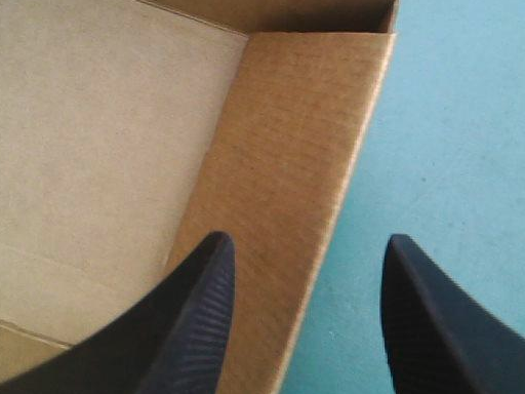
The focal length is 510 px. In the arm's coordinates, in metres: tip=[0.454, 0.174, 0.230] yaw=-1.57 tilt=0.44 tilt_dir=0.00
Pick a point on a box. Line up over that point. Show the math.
Box: at (179, 77)
Where the gripper would land: (307, 256)
Offset right in the picture ≈ -0.065 m
Offset up in the picture ≈ 0.070 m
Picture right, in the arm's axes = (cos(yaw), sin(yaw)) = (cos(-1.57), sin(-1.57)) = (0.001, -1.000)
Picture up, in the arm's axes = (-sin(yaw), cos(yaw)) = (1.000, 0.001)
Move = offset right × picture right + offset up × picture up = -0.065 × (0.001, -1.000) + 0.070 × (1.000, 0.001) = (0.070, 0.065) m
New position = tip + move = (0.454, 0.174) + (0.070, 0.065) = (0.524, 0.239) m
Distance to move = √(0.070² + 0.065²) = 0.096 m
Already lined up (within 0.02 m)? 0.096 ≥ 0.02, so no
